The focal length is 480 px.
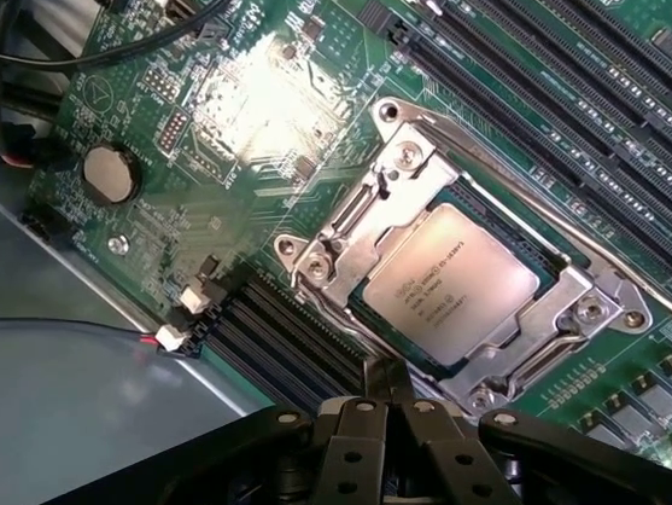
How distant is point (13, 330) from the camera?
0.15 meters

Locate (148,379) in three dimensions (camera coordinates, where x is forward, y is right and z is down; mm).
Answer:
(171, -67, 46)

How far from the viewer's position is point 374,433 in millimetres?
101

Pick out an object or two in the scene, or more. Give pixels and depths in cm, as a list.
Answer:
- cpu (450,284): 14.2 cm
- green motherboard (263,109): 15.0 cm

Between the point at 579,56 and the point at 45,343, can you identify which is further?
the point at 45,343

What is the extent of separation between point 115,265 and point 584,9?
178mm

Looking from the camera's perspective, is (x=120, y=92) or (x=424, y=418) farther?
(x=120, y=92)

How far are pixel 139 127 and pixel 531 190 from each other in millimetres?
130

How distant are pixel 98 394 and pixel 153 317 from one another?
0.133ft

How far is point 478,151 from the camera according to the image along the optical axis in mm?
133

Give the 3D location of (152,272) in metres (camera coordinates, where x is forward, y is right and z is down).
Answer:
(0.184, -0.071, 0.008)

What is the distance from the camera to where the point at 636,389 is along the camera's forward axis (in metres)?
0.14

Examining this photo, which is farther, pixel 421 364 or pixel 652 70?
pixel 421 364

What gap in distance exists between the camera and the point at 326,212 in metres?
0.15

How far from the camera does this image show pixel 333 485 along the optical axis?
7.7 centimetres

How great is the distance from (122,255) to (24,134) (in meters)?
0.05

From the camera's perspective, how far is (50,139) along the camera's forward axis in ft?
0.57

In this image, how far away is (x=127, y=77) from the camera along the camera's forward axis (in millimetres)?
160
